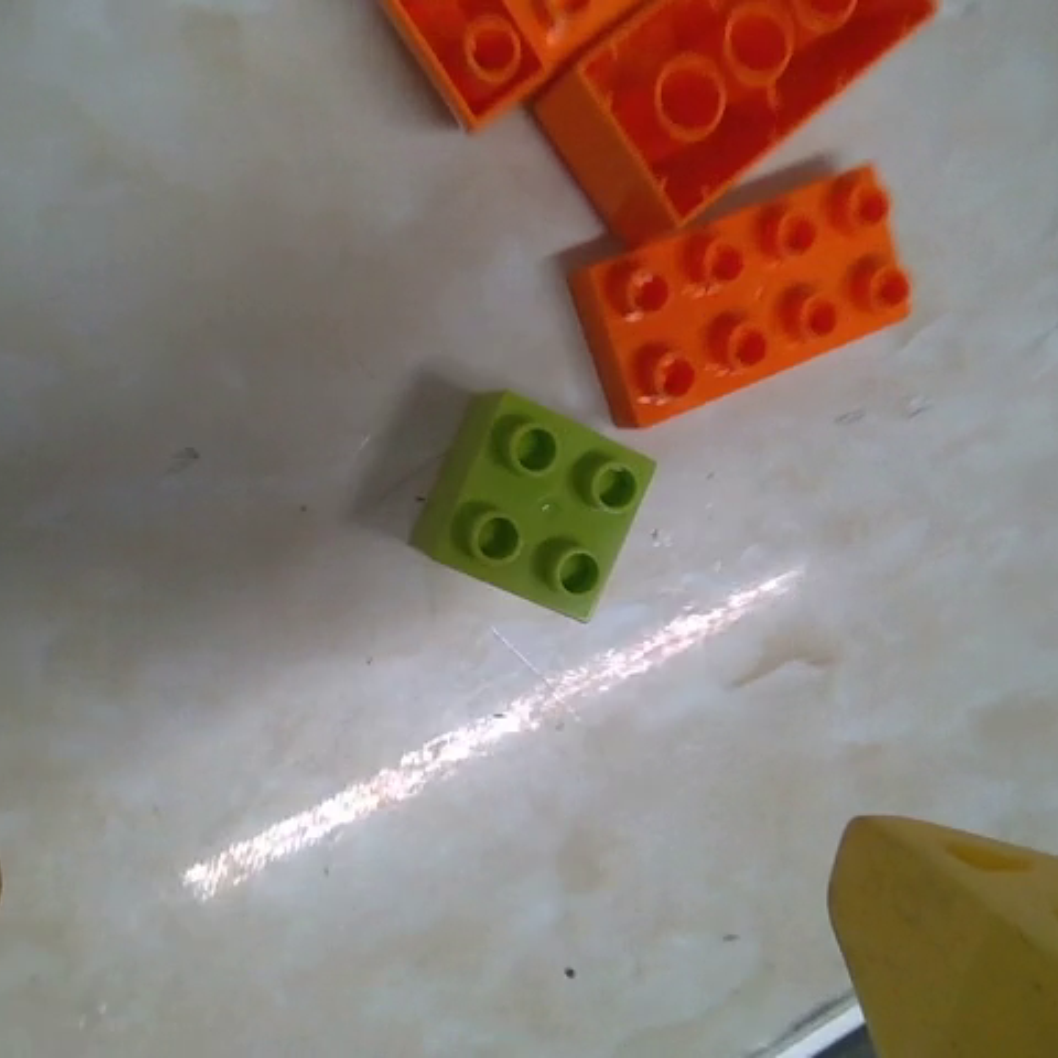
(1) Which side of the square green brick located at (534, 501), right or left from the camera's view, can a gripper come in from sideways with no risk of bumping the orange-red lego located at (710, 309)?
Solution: left
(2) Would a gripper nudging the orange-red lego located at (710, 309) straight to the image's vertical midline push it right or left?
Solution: left
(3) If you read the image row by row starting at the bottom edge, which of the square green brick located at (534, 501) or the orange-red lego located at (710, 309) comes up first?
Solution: the square green brick
